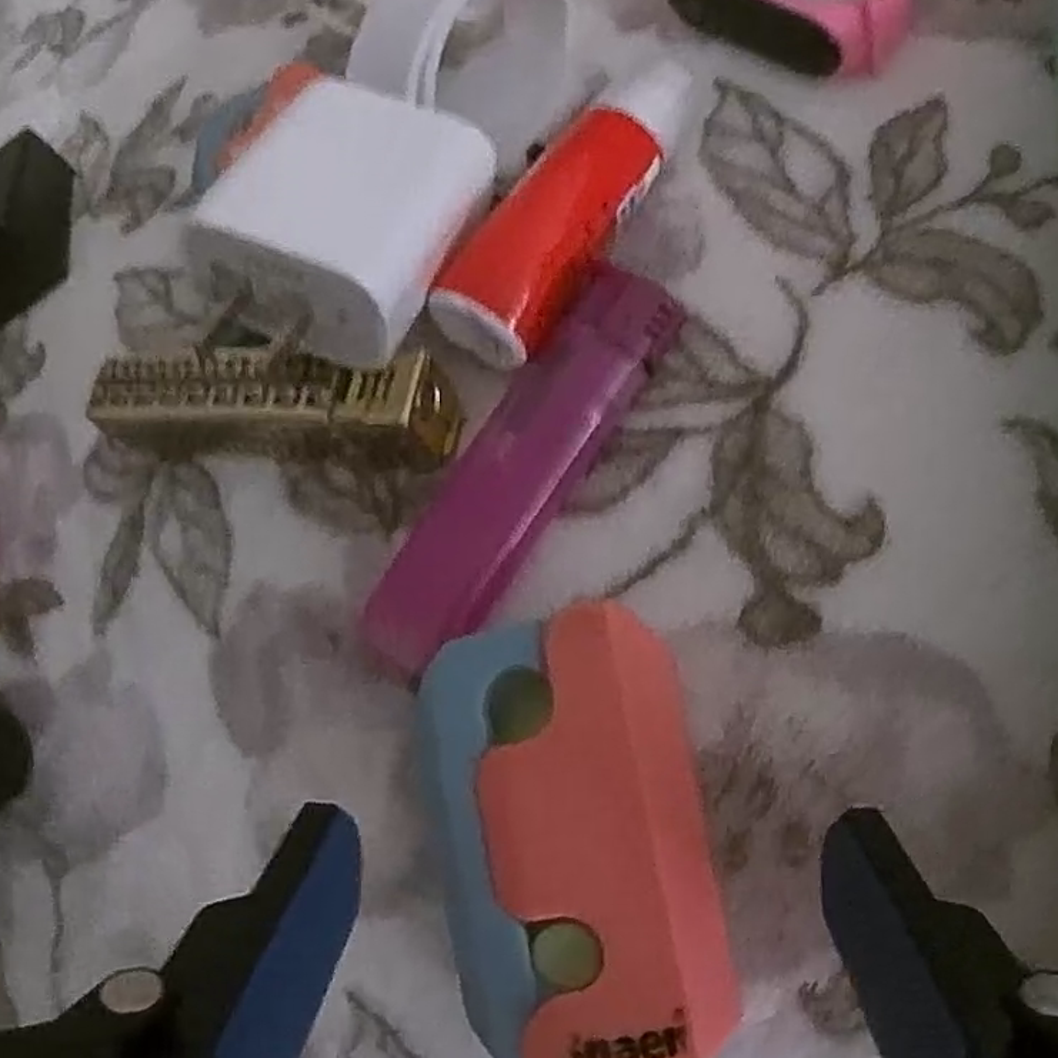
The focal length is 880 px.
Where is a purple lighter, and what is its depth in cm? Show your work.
Position in the image: (524, 466)
Edges: (385, 665), (647, 279)
Apparent size = √((647 − 385)² + (665 − 279)²) = 467 px
Real size ≈ 8.2 cm
Depth = focal length × real size / apparent size = 880 × 8.2 / 467 = 15.5 cm
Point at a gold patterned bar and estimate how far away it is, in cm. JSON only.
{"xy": [280, 407], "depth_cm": 15.3}
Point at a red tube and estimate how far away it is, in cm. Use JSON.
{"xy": [551, 237], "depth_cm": 14.4}
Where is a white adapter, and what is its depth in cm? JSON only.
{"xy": [339, 222], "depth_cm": 12.7}
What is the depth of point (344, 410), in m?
0.149
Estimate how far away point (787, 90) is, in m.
0.165
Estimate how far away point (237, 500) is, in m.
0.172
